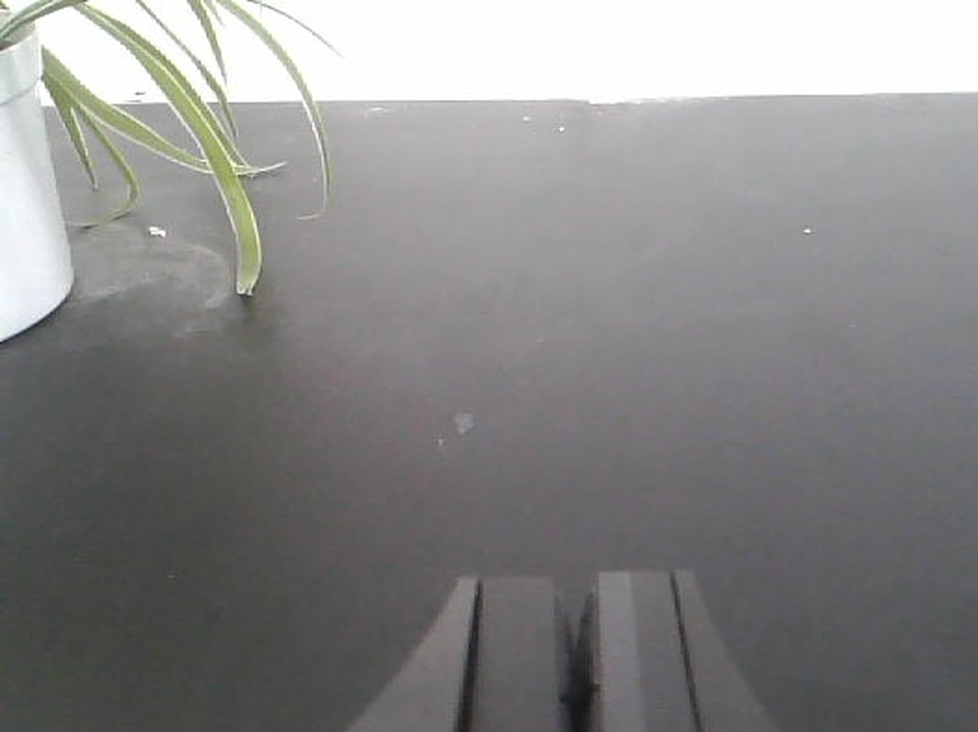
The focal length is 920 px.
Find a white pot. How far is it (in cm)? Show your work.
Pixel: (34, 251)
Edge pixels: (37, 41), (37, 322)
Size in pixels = 322 - 41 = 281 px
Real size ≈ 13.4 cm
Depth = focal length · real size / size in pixels = 920 · 13.4 / 281 = 43.9 cm
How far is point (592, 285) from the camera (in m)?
0.502
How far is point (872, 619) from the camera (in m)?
0.301
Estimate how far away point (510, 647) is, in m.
0.104
